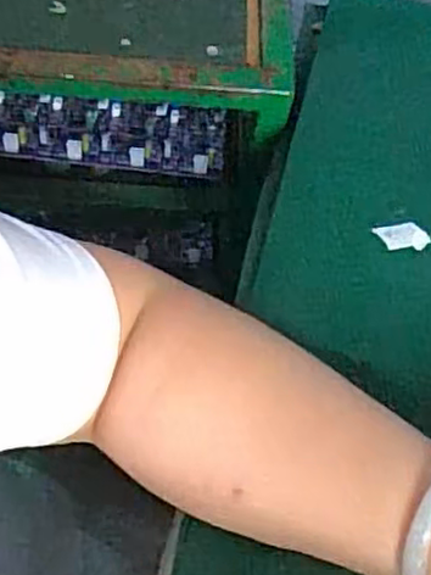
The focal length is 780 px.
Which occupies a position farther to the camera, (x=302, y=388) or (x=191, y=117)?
(x=191, y=117)

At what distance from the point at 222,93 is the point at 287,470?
250 mm

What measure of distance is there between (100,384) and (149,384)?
0.103 feet

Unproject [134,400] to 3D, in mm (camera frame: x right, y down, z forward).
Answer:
(-36, 49, 355)

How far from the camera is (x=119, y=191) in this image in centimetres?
61.4

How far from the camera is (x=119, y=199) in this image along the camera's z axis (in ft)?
2.029

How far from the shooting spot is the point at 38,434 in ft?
1.191

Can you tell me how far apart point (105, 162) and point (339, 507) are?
34.0 cm

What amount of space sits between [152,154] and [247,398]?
28.7 cm

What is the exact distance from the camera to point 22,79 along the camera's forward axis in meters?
0.479

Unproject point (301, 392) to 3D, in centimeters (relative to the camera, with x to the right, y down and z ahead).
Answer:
(3.7, 4.5, 35.0)

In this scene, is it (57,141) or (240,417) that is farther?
(57,141)

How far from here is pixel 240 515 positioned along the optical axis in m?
0.355

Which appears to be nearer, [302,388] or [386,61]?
[302,388]

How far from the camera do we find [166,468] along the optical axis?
1.179 feet

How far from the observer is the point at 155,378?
0.356 m

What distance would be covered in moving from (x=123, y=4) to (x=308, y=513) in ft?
1.170

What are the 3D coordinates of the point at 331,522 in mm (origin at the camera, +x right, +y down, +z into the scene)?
(47, 93, 329)

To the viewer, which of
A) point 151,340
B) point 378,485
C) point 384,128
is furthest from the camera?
point 384,128

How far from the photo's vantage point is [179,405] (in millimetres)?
348

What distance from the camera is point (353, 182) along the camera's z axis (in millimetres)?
493

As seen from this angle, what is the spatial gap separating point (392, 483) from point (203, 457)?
0.078 m

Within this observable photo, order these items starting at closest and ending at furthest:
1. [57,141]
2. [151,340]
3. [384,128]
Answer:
[151,340]
[384,128]
[57,141]
